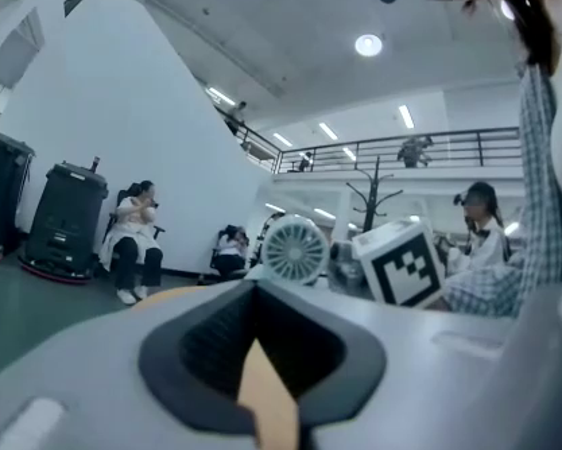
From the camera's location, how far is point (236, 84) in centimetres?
435.6

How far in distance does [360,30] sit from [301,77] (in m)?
1.713

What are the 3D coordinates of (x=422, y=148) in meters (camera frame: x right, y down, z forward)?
(2.706, -1.282, 3.345)

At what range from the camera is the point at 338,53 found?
3202 mm

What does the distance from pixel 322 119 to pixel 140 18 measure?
14.553ft

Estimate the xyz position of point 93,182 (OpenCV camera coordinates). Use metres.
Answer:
(-1.539, -0.285, 1.221)

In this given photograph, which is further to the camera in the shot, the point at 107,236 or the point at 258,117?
the point at 258,117

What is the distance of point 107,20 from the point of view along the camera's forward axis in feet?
3.349

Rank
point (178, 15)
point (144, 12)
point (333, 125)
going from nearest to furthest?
point (144, 12), point (178, 15), point (333, 125)

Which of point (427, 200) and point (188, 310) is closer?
point (188, 310)

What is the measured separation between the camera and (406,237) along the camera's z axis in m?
0.139

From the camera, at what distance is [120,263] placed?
1.454 metres

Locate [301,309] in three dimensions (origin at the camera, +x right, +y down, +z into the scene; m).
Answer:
(0.009, 0.034, 0.084)

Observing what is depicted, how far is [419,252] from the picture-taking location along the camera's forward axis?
13.9 centimetres

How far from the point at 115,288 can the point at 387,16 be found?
550.1cm

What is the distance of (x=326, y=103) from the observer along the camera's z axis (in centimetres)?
417.7

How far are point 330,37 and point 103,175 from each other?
4484 millimetres

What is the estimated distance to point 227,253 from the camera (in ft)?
8.124

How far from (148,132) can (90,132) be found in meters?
0.652

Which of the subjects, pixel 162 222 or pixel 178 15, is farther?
pixel 178 15

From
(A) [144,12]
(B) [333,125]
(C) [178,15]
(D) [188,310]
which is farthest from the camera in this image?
(B) [333,125]

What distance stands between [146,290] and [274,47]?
4.878 m

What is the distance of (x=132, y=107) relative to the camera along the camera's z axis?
1608 mm
